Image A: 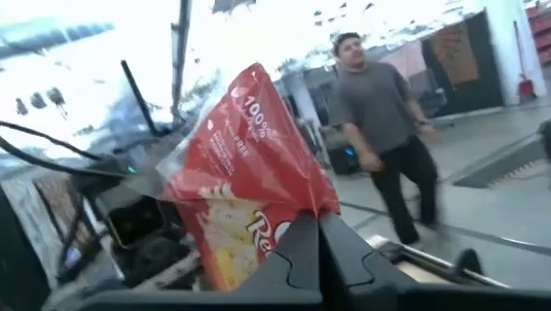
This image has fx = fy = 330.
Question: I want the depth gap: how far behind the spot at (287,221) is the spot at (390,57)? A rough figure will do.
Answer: 5.4 metres.

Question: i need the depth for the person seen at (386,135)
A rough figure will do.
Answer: 2.3 metres.

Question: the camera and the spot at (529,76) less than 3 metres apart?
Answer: No.

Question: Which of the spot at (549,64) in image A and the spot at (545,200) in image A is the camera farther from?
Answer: The spot at (549,64) in image A.

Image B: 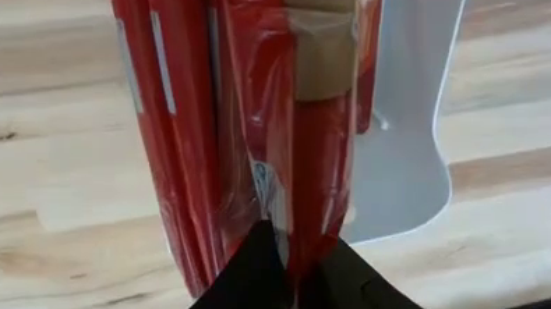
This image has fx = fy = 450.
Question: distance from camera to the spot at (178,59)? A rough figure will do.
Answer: 0.1 metres.

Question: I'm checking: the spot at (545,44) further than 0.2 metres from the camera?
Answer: Yes.

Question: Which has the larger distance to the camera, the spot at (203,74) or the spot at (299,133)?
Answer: The spot at (203,74).

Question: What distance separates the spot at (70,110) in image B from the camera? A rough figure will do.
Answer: 0.2 metres.

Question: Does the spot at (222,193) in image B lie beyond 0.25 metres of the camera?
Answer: No.

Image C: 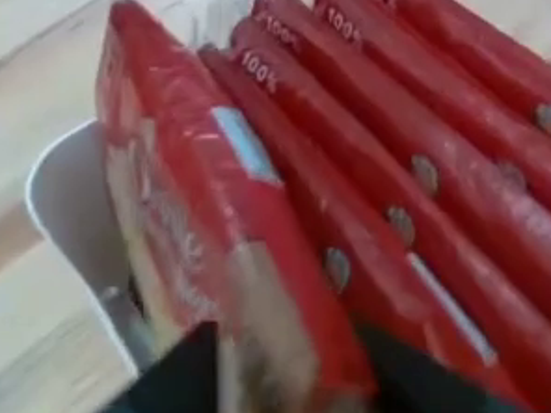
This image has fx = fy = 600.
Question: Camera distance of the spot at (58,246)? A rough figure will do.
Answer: 0.2 metres.

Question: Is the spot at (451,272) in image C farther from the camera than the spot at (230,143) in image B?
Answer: Yes.

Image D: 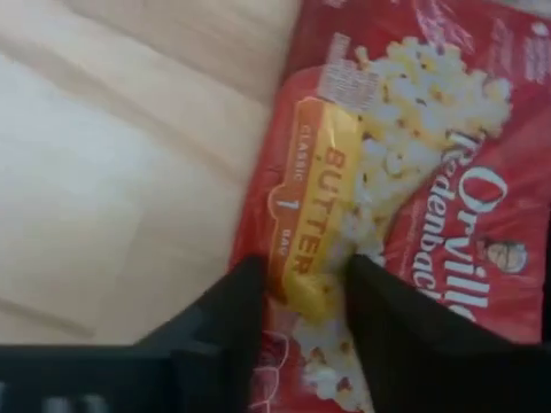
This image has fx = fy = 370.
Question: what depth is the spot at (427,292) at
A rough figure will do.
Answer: 0.1 metres.

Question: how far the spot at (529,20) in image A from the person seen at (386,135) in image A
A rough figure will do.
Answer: 4.5 metres.

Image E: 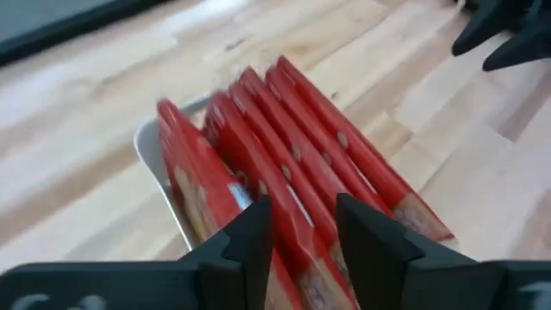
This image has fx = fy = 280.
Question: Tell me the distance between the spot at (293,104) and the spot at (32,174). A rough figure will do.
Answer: 0.3 metres.

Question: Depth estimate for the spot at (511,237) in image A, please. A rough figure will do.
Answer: 2.2 metres.

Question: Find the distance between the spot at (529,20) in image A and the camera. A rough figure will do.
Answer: 5.0 metres.

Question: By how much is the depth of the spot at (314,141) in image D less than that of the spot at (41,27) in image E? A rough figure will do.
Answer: 0.3 metres.

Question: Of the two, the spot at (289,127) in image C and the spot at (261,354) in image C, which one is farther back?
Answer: The spot at (289,127) in image C.

